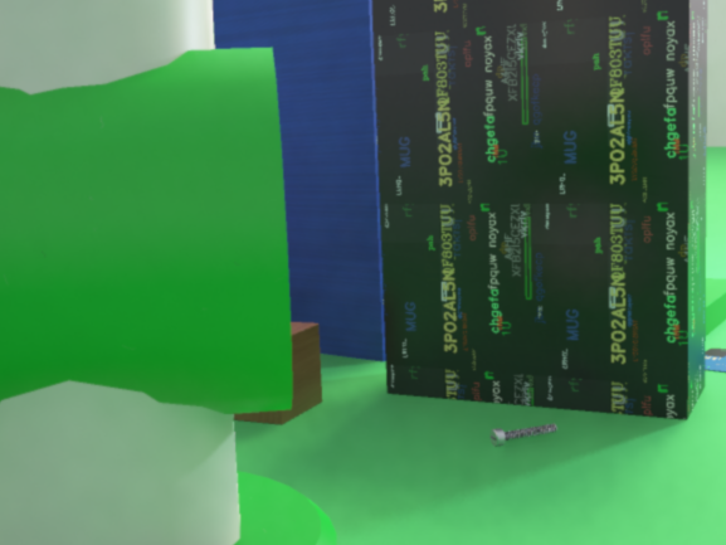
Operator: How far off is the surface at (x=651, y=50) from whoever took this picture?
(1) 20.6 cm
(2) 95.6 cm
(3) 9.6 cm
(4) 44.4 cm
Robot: 4
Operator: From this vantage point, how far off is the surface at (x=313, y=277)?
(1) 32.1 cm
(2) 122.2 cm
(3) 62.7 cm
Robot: 3
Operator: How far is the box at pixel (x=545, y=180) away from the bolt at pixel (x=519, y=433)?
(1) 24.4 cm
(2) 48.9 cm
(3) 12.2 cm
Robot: 3
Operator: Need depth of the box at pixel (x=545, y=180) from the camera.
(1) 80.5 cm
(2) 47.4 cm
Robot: 2
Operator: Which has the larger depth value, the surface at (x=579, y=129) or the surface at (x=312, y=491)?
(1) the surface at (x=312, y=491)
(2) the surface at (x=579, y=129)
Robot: 2
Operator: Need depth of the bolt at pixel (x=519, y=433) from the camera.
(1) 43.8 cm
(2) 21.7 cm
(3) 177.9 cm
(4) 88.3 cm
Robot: 1
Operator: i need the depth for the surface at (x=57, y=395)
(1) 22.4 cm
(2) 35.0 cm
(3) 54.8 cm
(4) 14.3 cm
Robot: 1
